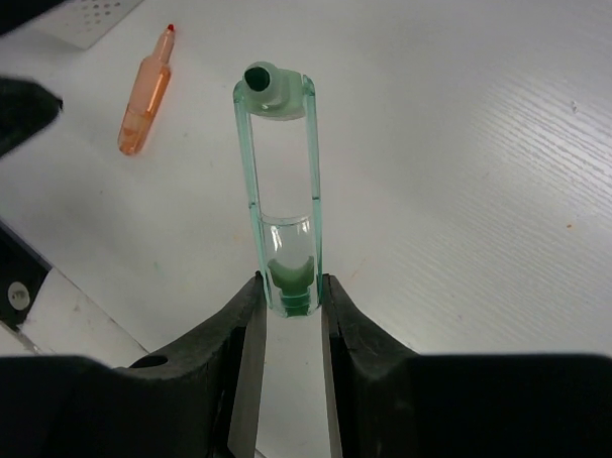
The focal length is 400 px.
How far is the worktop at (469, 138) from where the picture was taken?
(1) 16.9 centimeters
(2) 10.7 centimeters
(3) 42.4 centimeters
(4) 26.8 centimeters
4
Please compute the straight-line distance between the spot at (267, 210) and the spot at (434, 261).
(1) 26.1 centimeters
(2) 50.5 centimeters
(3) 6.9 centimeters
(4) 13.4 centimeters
4
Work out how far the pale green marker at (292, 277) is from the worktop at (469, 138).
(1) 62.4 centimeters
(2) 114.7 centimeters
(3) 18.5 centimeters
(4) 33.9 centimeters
3
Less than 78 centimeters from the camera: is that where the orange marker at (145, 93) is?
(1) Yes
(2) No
1
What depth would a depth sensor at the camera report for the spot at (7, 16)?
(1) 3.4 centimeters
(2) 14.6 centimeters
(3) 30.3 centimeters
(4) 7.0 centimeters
2
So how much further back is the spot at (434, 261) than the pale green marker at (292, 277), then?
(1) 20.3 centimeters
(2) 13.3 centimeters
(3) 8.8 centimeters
2
